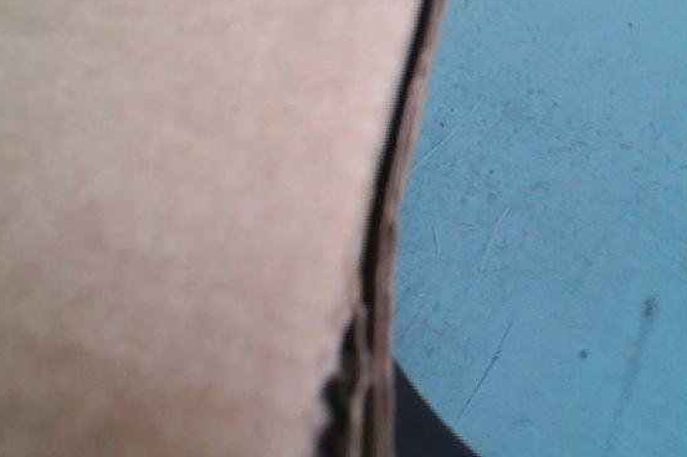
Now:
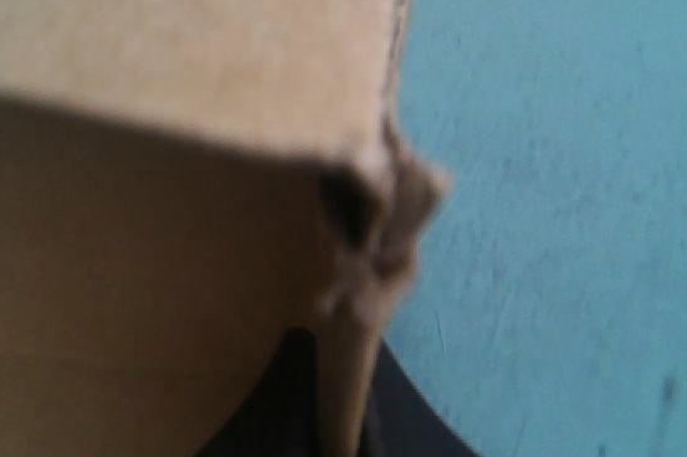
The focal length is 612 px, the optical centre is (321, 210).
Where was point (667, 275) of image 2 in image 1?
[650, 212]
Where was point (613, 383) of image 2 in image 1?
[596, 299]
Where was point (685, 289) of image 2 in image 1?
[666, 226]
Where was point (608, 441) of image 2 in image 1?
[589, 350]
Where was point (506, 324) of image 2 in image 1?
[497, 239]
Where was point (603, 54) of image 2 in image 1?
[596, 27]
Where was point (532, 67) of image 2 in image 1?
[533, 32]
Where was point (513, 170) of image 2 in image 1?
[512, 112]
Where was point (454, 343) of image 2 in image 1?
[448, 250]
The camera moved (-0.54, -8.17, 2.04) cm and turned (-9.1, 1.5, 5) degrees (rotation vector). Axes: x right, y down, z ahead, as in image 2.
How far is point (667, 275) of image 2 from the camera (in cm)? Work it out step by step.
Match in image 1: (650, 212)
Lens distortion: small
Without the rotation = (650, 212) rotated by (9.1, -1.5, -5) degrees = (629, 87)
Disparity in y = 87 - 275 = -188 px
Pixels from centre = 87 - 210 = -123 px
Depth = (focal length × move down - pixels from centre × move ahead) / disparity = (612 × (-8.17) - (-123) × 2.04) / (-188) = (-5000.04 - (-250.92)) / (-188) = -4749.12 / (-188) = 25.3 cm
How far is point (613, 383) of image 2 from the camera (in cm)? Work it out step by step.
Match in image 1: (596, 299)
Lens distortion: small
Without the rotation = (596, 299) rotated by (9.1, -1.5, -5) degrees = (577, 178)
Disparity in y = 178 - 383 = -205 px
Pixels from centre = 178 - 210 = -32 px
Depth = (focal length × move down - pixels from centre × move ahead) / disparity = (612 × (-8.17) - (-32) × 2.04) / (-205) = (-5000.04 - (-65.28)) / (-205) = -4934.76 / (-205) = 24.1 cm
